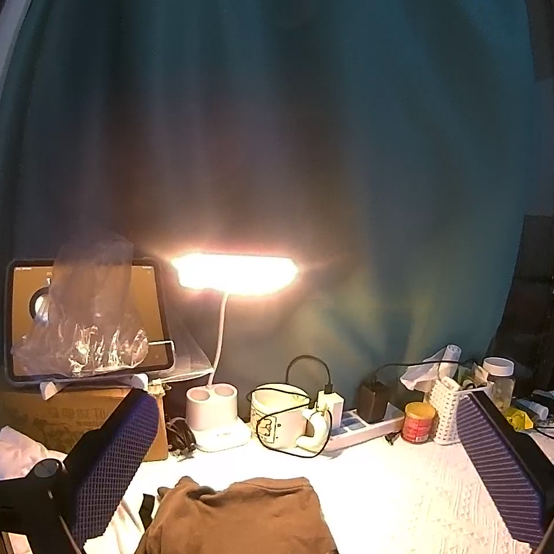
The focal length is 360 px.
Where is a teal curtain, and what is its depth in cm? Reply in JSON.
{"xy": [288, 112], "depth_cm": 48.8}
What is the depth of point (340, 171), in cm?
50.6
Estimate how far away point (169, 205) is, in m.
0.51
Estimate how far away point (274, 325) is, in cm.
58.5
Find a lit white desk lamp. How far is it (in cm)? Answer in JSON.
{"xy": [234, 276], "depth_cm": 44.7}
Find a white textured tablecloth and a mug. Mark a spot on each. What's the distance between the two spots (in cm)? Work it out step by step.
White textured tablecloth: pixel (433, 524), depth ~ 39.2 cm
Mug: pixel (279, 423), depth ~ 54.9 cm
Difference across the image ~ 24.1 cm
Depth difference = 54.9 - 39.2 = 15.7 cm
Straight-line distance = sqrt(difference across the image**2 + depth difference**2) = sqrt(24.1**2 + 15.7**2) = 28.8 cm
